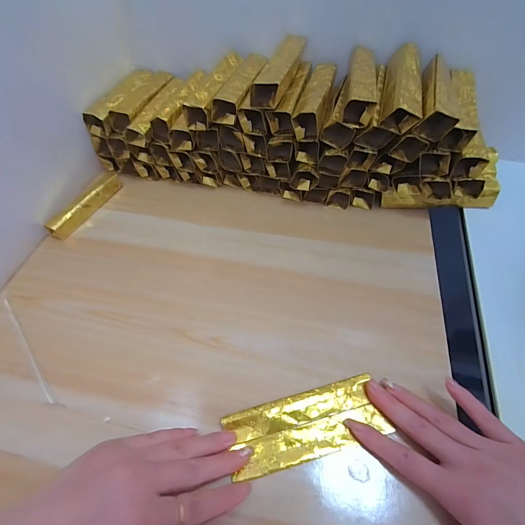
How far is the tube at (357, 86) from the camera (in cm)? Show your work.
Opposite edges: (366, 48), (357, 127)
Actual size ≈ 8.8 cm
Size in the image = √((366 - 357)² + (127 - 48)²) = 80 px
Focal length ≈ 320 px
Distance = focal length · actual size / size in the image = 320 · 8.8 / 80 = 35.2 cm
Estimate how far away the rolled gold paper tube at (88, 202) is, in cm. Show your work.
Opposite edges: (52, 235), (117, 174)
Actual size ≈ 11.5 cm
Size in the image = √((117 - 52)² + (235 - 174)²) = 89 px
Distance = focal length · actual size / size in the image = 320 · 11.5 / 89 = 41.3 cm
